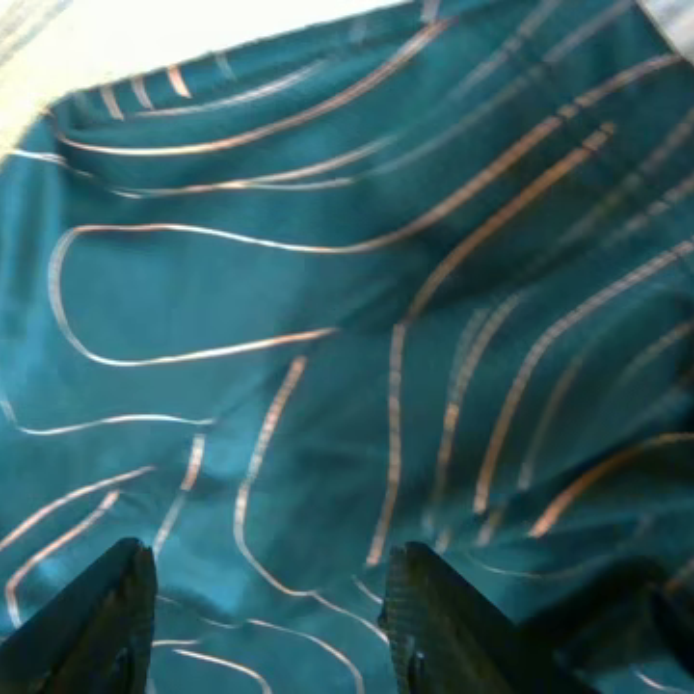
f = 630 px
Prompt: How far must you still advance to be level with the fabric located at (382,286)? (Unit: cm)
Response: 5.5cm

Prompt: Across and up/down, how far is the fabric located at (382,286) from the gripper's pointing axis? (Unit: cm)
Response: Right 2.4cm and up 2.7cm

